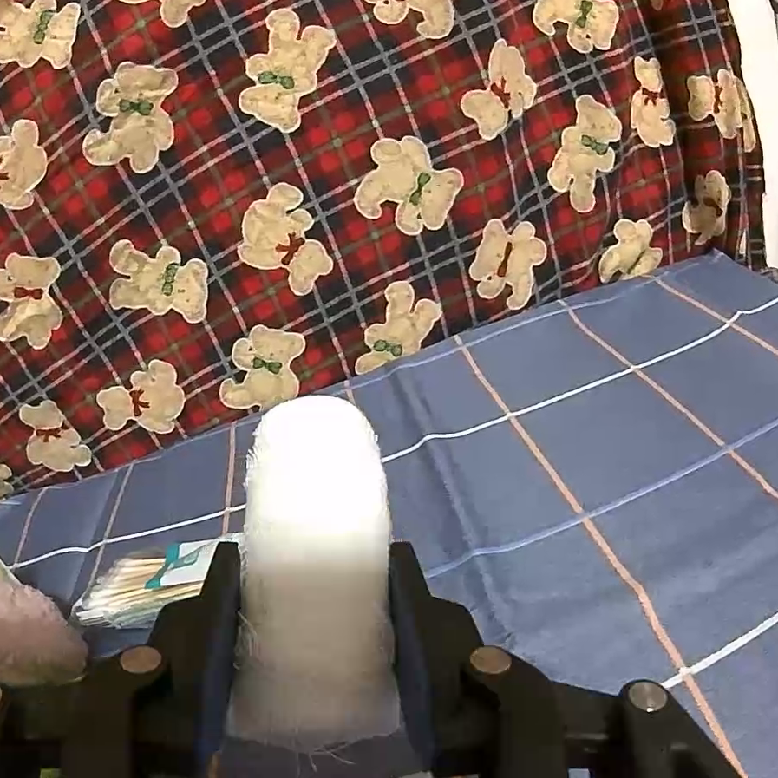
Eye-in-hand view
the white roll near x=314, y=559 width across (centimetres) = 3.1
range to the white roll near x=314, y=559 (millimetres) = 105
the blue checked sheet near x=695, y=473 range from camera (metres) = 0.205
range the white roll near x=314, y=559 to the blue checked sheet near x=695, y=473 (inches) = 8.2
